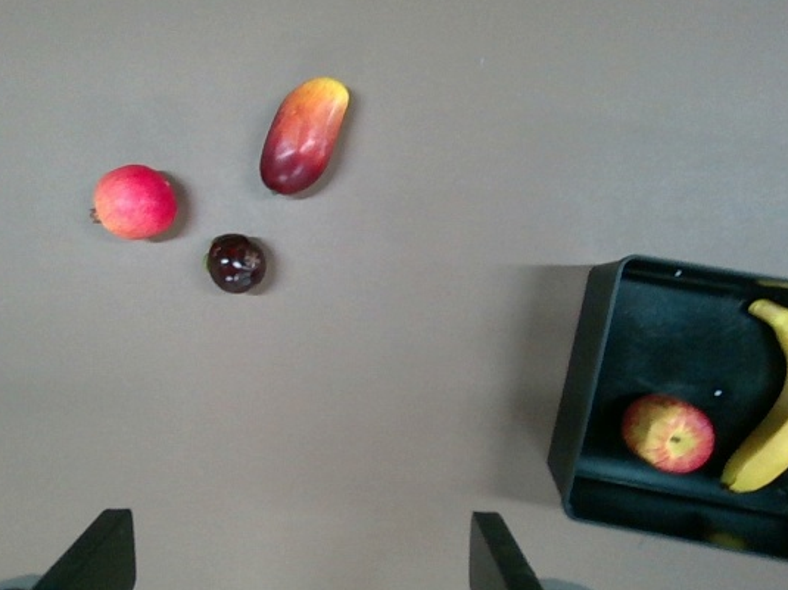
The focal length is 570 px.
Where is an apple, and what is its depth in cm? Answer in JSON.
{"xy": [665, 430], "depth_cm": 52.4}
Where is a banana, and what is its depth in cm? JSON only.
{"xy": [772, 448], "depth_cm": 53.5}
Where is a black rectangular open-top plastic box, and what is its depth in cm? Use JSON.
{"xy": [665, 325], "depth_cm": 57.6}
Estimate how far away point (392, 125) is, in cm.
58.4
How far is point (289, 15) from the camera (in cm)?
58.2
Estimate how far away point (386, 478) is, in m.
0.63
